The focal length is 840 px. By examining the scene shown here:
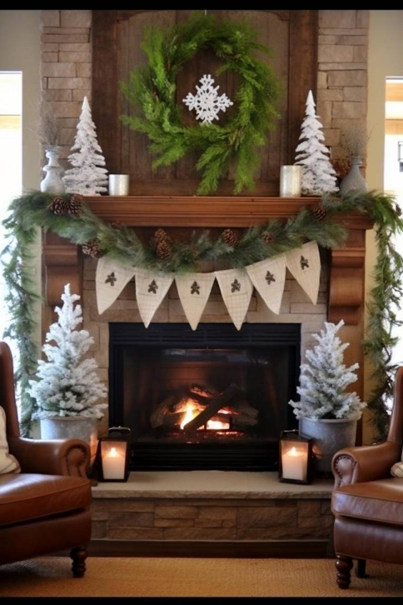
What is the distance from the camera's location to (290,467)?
4.29 metres

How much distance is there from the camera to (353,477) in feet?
11.7

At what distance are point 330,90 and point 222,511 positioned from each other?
2.28 m

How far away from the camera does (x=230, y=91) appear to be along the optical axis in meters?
4.51

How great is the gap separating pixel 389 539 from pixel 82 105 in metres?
2.68

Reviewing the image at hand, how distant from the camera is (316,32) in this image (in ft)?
14.9

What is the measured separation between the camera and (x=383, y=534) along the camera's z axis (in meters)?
3.34

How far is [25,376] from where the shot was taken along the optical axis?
451 cm

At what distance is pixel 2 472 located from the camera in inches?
143

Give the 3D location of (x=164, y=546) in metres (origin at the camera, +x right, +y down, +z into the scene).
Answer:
(-0.18, 1.19, 4.12)

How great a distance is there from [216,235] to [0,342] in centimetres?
128

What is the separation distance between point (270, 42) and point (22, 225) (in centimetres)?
164

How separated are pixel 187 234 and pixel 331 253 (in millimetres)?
770

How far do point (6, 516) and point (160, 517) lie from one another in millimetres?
1111

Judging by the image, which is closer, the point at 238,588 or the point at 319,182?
the point at 238,588

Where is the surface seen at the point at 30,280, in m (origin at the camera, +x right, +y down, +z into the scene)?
(-0.92, -0.12, 4.54)

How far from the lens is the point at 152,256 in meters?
4.31

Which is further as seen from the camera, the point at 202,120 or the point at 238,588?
the point at 202,120

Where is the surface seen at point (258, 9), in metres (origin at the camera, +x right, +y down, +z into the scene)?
(0.30, -1.56, 4.50)

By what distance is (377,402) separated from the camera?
4.55m
